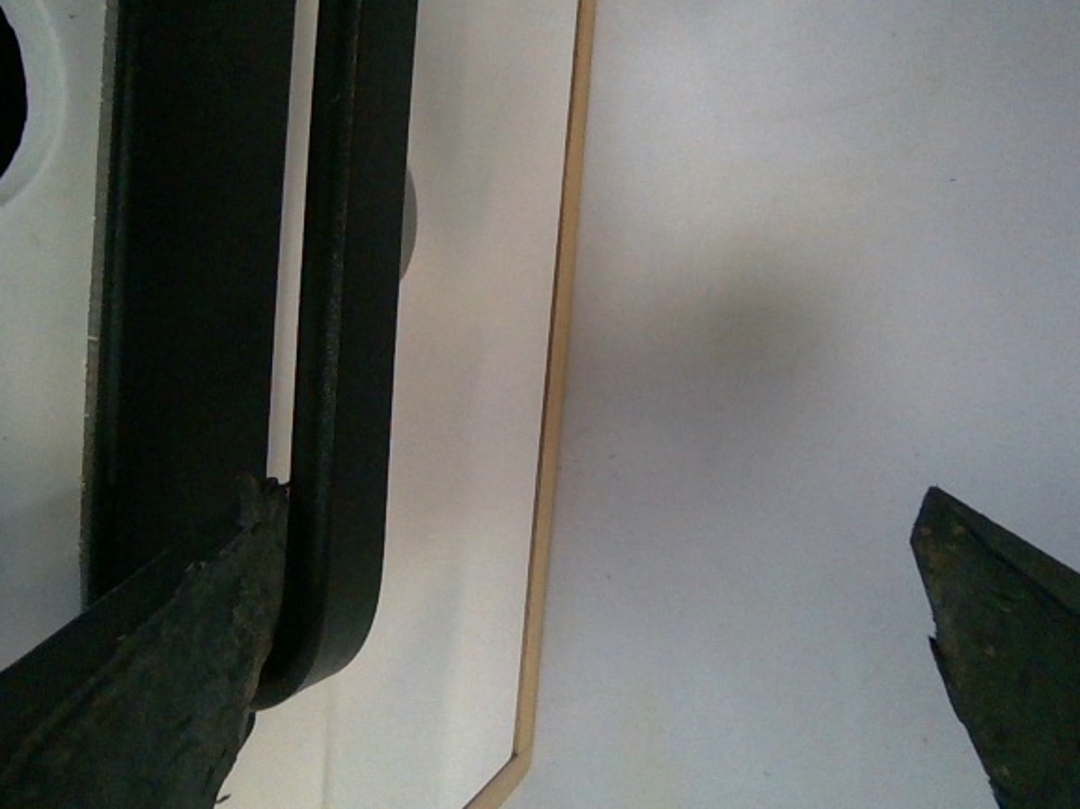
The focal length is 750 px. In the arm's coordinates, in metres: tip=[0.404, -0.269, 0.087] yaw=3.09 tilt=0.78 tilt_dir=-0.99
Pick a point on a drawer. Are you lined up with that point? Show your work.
Drawer: at (27, 399)
Going straight down, the gripper lands at: (784, 471)
Gap right in the image ~ -0.055 m
Gap up in the image ~ 0.012 m
Image right, in the arm's axes = (cos(yaw), sin(yaw)) = (cos(3.09), sin(3.09)) = (-0.999, 0.052)
Image up, in the arm's axes = (-sin(yaw), cos(yaw)) = (-0.052, -0.999)
Move = gap right * image right + gap up * image up = -0.055 * (-0.999, 0.052) + 0.012 * (-0.052, -0.999) = (0.054, -0.015) m
New position = tip + move = (0.404, -0.269) + (0.054, -0.015) = (0.458, -0.284) m
Distance to move = sqrt(0.054**2 + (-0.015)**2) = 0.056 m
Lined up (within 0.02 m)? 0.056 >= 0.02, so no
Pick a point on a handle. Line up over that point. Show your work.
Handle: at (359, 286)
Going straight down, the gripper lands at: (784, 471)
Gap right in the image ~ -0.021 m
Gap up in the image ~ 0.028 m
Image right, in the arm's axes = (cos(yaw), sin(yaw)) = (cos(3.09), sin(3.09)) = (-0.999, 0.052)
Image up, in the arm's axes = (-sin(yaw), cos(yaw)) = (-0.052, -0.999)
Move = gap right * image right + gap up * image up = -0.021 * (-0.999, 0.052) + 0.028 * (-0.052, -0.999) = (0.020, -0.029) m
New position = tip + move = (0.404, -0.269) + (0.020, -0.029) = (0.424, -0.298) m
Distance to move = sqrt(0.020**2 + (-0.029)**2) = 0.035 m
Lined up before the move (within 0.02 m)? 0.035 >= 0.02, so no
